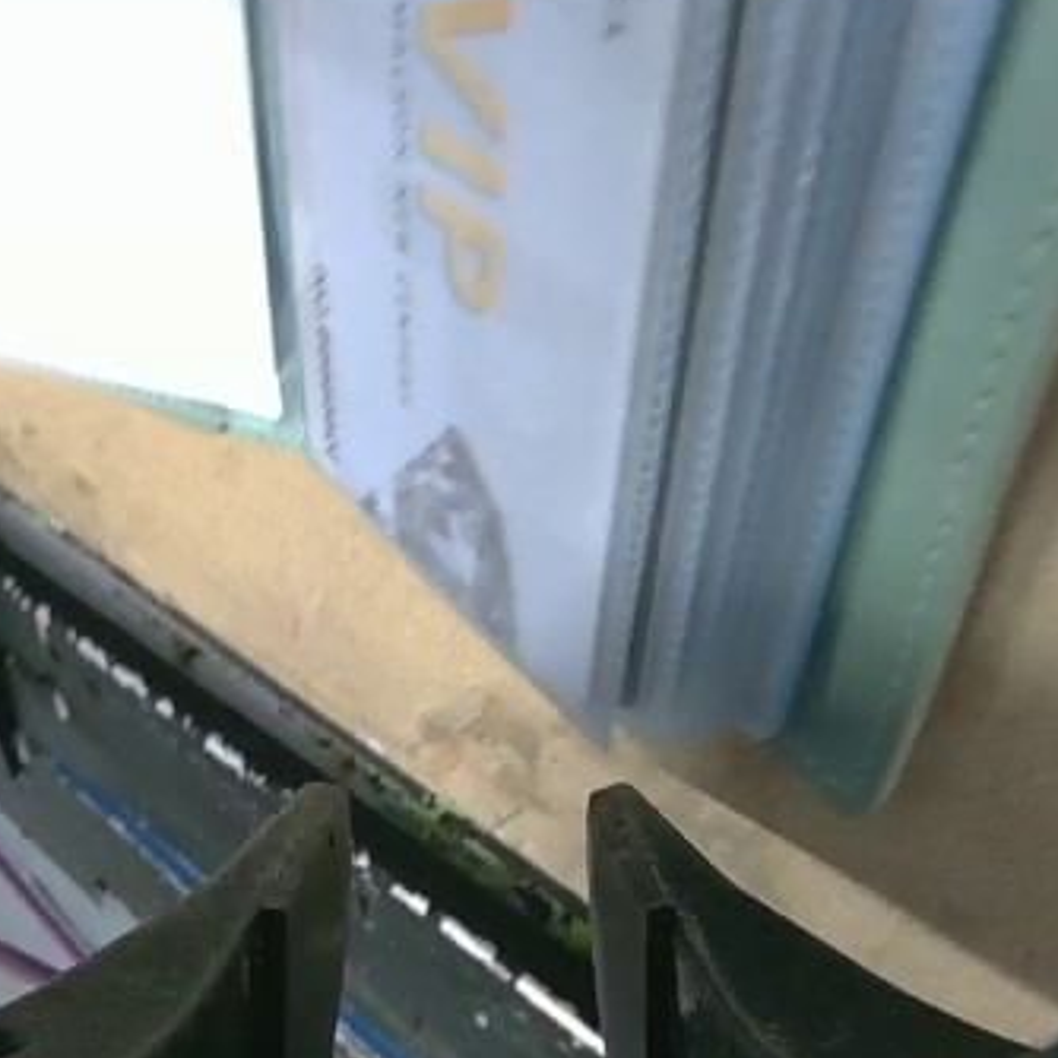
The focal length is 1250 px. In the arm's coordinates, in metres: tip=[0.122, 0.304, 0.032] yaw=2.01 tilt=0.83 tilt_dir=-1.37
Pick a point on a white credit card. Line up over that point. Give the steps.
White credit card: at (473, 58)
Spot straight below the gripper: (598, 719)
Error right in the picture ≈ 0.003 m
Error up in the picture ≈ 0.085 m
Picture right, in the arm's axes = (cos(yaw), sin(yaw)) = (cos(2.01), sin(2.01)) = (-0.425, 0.905)
Picture up, in the arm's axes = (-sin(yaw), cos(yaw)) = (-0.905, -0.425)
Move = error right × picture right + error up × picture up = 0.003 × (-0.425, 0.905) + 0.085 × (-0.905, -0.425) = (-0.078, -0.033) m
Target = tip + move = (0.122, 0.304) + (-0.078, -0.033) = (0.044, 0.271) m
Length of the move = √((-0.078)² + (-0.033)²) = 0.085 m
Lined up before moving (within 0.02 m)? 0.085 ≥ 0.02, so no
